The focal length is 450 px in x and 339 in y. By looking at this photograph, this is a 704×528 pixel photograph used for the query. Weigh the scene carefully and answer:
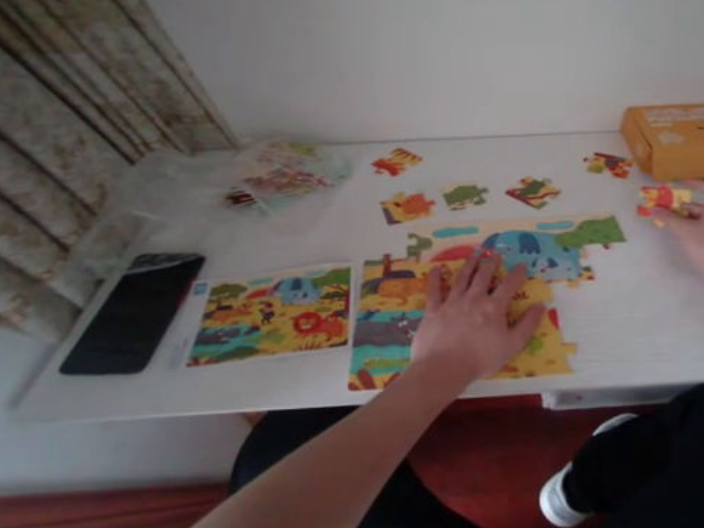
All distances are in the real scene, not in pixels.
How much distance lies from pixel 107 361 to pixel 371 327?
0.847 feet

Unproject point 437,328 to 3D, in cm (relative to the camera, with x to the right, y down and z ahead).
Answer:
(8.4, 8.2, 45.7)

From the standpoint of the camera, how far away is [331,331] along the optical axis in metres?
0.52

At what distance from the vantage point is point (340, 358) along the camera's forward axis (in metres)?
0.50

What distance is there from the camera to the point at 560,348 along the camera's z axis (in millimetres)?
438

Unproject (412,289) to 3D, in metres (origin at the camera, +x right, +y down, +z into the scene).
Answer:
(0.069, 0.038, 0.522)

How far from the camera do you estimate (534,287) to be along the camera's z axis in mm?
476

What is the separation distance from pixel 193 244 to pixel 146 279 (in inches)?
2.53

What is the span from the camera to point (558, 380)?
42.3 centimetres

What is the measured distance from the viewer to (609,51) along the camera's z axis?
24.53 inches

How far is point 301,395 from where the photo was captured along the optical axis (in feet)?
1.62

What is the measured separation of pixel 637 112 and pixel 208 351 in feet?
2.12

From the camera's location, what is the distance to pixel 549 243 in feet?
1.65

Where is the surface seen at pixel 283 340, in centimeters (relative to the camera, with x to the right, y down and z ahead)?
(-5.9, 9.6, 53.1)

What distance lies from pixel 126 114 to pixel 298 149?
0.20 m

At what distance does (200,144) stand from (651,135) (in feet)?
2.12

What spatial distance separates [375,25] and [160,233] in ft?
2.18

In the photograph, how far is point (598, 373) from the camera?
0.42 meters
